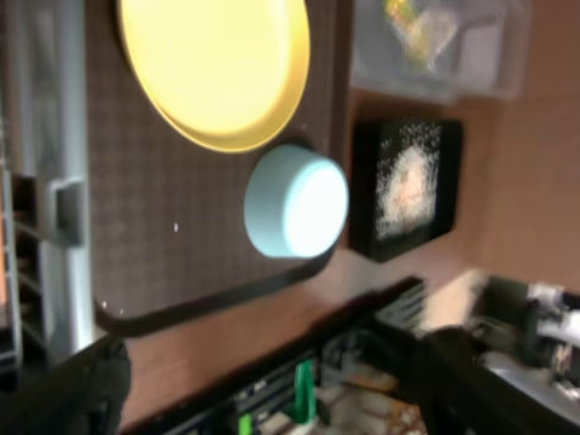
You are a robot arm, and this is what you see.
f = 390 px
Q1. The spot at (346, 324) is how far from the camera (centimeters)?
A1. 52.8 cm

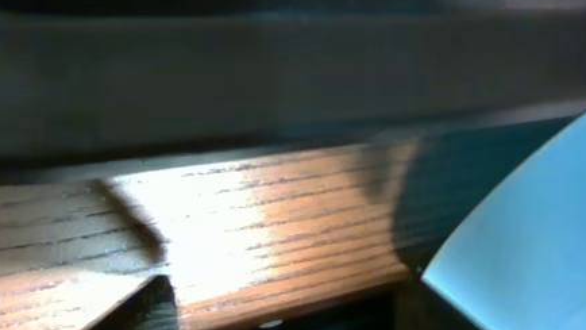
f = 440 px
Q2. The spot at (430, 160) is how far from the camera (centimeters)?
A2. 10.5 cm

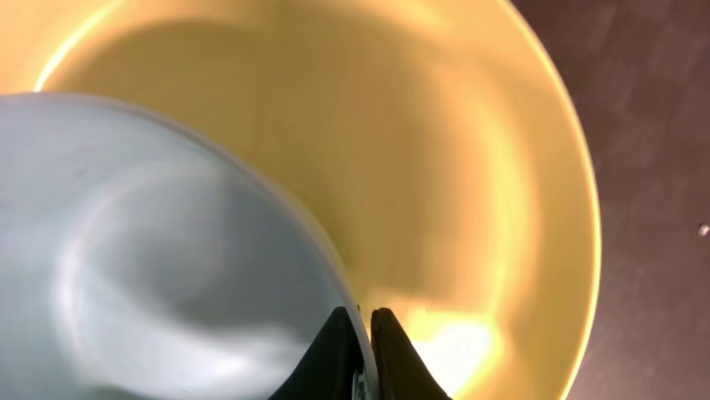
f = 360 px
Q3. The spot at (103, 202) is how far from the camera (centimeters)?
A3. 11.8 cm

